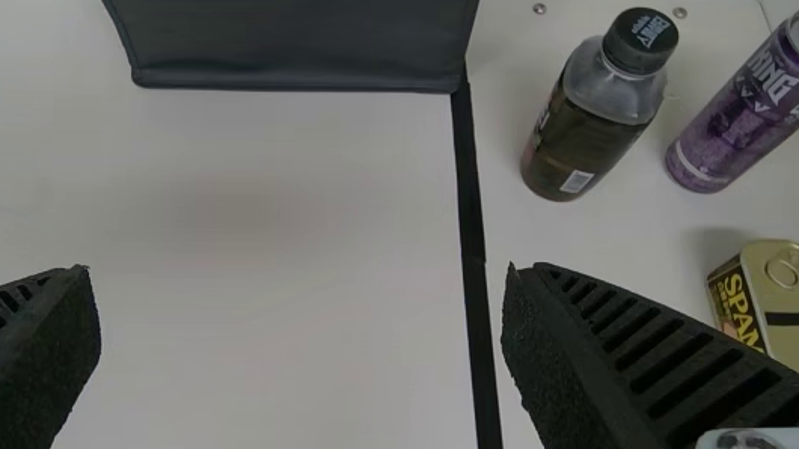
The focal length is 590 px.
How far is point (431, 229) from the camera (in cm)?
48.4
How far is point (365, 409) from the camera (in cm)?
42.4
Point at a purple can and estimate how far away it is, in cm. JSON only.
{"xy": [775, 92], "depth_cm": 39.3}
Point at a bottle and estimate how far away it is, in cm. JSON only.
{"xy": [608, 92], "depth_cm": 38.2}
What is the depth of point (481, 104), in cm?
53.8
